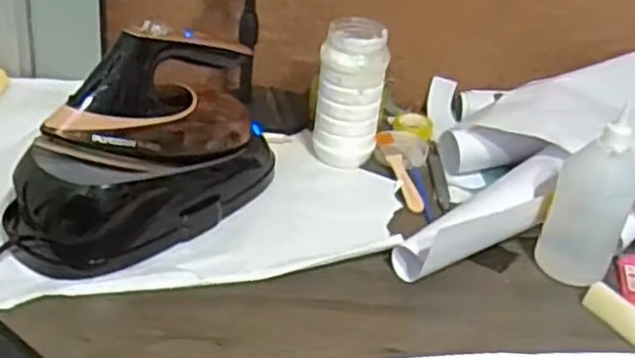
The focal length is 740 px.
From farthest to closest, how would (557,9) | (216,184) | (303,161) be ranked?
(557,9)
(303,161)
(216,184)

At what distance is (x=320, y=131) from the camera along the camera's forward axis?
897mm

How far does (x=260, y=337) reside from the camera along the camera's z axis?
2.213 feet

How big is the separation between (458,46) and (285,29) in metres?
0.25

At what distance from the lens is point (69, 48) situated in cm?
99.8

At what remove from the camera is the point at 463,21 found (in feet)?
3.40

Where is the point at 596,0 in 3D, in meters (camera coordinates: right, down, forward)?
(0.389, -0.249, 1.023)

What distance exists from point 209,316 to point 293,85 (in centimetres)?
45.9

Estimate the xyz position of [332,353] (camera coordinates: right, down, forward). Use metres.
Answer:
(0.013, 0.159, 0.673)

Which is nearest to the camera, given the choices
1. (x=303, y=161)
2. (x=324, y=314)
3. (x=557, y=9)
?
(x=324, y=314)

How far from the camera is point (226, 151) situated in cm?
79.5

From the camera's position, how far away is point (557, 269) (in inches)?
30.34

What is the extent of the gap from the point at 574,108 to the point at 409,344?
0.39 m

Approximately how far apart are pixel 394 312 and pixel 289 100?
0.42 metres

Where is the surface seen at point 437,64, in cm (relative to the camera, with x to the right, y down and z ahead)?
(17.3, -16.5, 105.6)

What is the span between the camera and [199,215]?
0.77 m

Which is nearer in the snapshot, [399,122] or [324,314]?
[324,314]

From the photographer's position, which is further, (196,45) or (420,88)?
(420,88)

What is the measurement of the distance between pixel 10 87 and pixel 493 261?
0.65 m

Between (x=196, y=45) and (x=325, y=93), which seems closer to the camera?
(x=196, y=45)

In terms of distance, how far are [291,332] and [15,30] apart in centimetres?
58.2

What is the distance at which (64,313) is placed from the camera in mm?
679

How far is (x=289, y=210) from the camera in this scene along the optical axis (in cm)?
82.1
